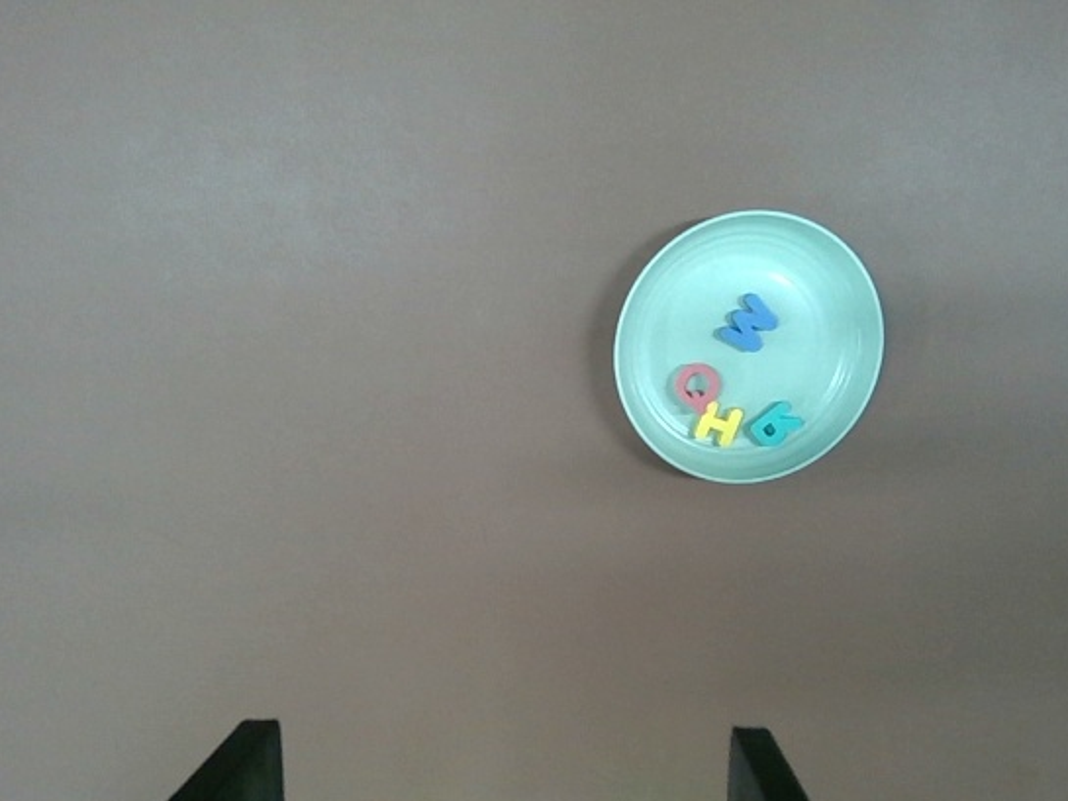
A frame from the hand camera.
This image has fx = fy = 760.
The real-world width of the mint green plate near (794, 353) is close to 19.9 cm.
